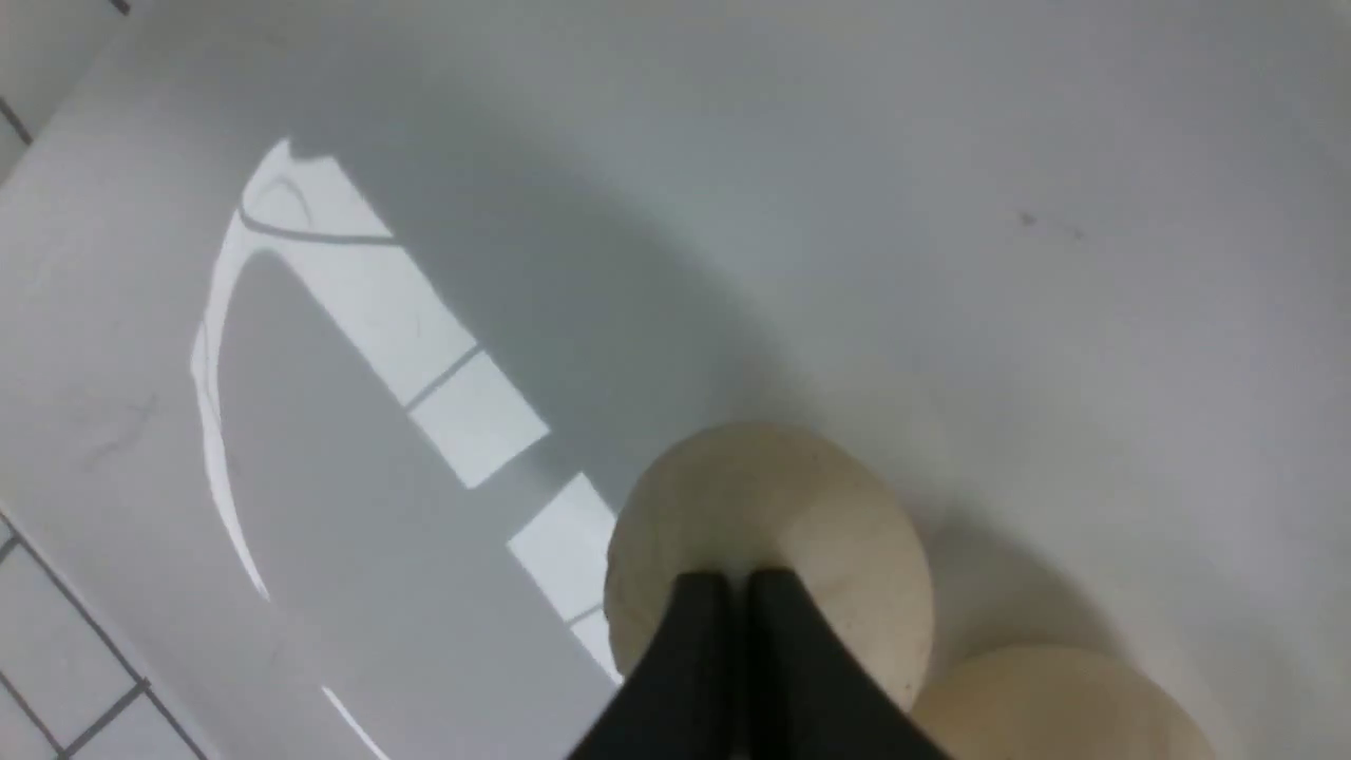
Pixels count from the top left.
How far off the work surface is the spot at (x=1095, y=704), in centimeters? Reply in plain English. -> Its height is 2.1 cm.
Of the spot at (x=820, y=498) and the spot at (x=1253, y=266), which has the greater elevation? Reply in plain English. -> The spot at (x=820, y=498) is higher.
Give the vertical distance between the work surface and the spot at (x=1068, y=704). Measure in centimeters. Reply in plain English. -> It's 2.1 cm up.
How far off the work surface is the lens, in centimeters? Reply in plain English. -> The camera is at 15.8 cm.
